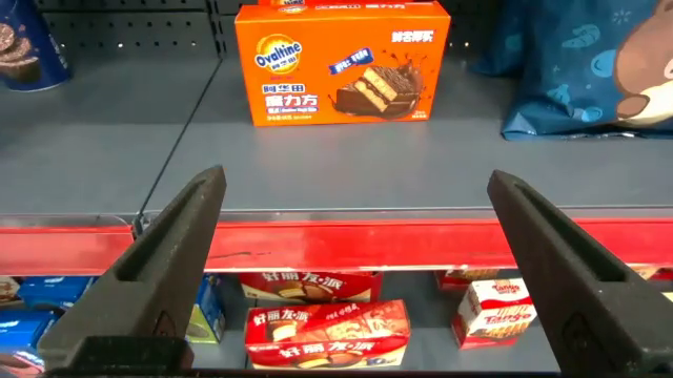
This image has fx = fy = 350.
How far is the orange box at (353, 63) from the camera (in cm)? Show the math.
Actual span ≈ 17.4 cm
Endpoints: (243, 66), (440, 62)
Apparent span = √((440 − 243)² + (66 − 62)²) = 197 px
Distance from the camera = focal length × actual span / apparent span = 350 × 17.4 / 197 = 30.9 cm
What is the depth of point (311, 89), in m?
0.318
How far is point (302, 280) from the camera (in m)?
0.580
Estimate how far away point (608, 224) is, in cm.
25.9
